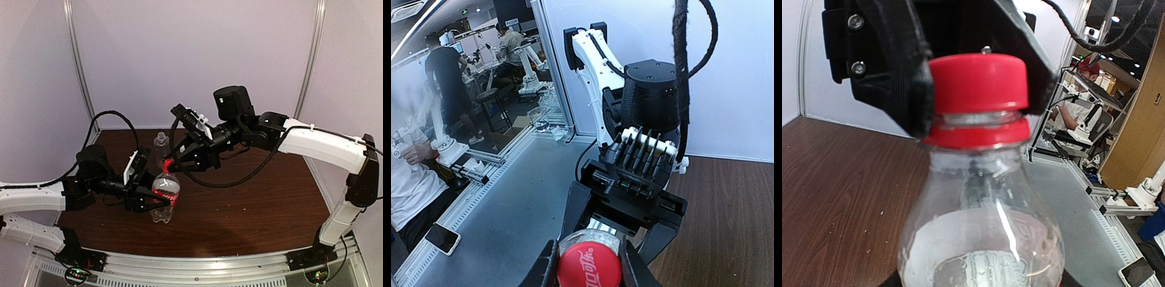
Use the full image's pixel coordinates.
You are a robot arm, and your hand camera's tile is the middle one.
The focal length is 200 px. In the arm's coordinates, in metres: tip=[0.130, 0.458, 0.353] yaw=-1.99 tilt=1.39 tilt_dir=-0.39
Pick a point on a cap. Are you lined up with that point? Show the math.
Cap: pixel (588, 266)
Where the gripper would land if lowered straight down: (588, 251)
Error right in the picture ≈ 0.002 m
Error up in the picture ≈ -0.012 m
Picture right, in the arm's axes = (cos(yaw), sin(yaw)) = (cos(-1.99), sin(-1.99)) = (-0.407, -0.913)
Picture up, in the arm's axes = (-sin(yaw), cos(yaw)) = (0.913, -0.407)
Move = error right × picture right + error up × picture up = 0.002 × (-0.407, -0.913) + (-0.012) × (0.913, -0.407) = (-0.012, 0.003) m
New position = tip + move = (0.130, 0.458) + (-0.012, 0.003) = (0.118, 0.461) m
Distance to move = √((-0.012)² + 0.003²) = 0.012 m
Lined up (within 0.02 m)? 0.012 < 0.02, so yes
